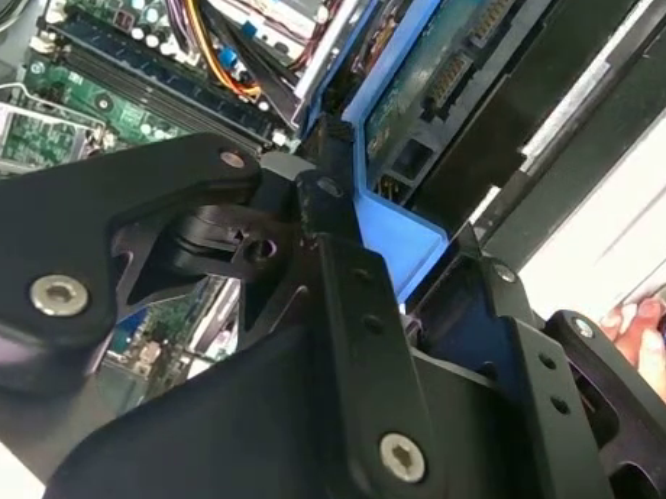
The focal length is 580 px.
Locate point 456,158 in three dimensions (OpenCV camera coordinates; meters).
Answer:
(0.029, -0.021, 0.132)

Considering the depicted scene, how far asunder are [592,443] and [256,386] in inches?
1.87

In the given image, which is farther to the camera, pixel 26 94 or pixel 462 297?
pixel 26 94

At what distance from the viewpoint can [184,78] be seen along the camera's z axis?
327 millimetres

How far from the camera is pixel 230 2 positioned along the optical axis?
10.97 inches

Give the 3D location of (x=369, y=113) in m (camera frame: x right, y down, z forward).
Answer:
(0.010, -0.038, 0.157)

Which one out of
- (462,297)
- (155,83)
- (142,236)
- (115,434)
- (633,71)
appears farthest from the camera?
(155,83)

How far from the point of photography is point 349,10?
193mm

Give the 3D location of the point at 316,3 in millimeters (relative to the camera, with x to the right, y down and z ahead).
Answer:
(-8, -122, 277)

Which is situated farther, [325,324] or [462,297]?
[462,297]

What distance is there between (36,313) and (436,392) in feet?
0.175

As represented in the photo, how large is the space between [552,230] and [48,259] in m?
0.177

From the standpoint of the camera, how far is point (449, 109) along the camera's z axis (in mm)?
127

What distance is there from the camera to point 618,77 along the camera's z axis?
0.577 feet

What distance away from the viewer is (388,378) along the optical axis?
0.073 meters

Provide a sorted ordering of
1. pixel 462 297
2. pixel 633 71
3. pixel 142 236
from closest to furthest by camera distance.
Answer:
1. pixel 142 236
2. pixel 462 297
3. pixel 633 71

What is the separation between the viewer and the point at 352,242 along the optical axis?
0.103 m

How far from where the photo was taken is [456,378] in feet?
0.292

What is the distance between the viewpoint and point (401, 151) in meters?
0.133

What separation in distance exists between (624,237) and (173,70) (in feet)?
1.068

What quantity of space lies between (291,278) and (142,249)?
2.5 centimetres

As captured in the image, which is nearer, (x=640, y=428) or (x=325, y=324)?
(x=325, y=324)

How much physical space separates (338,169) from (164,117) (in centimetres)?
25.8
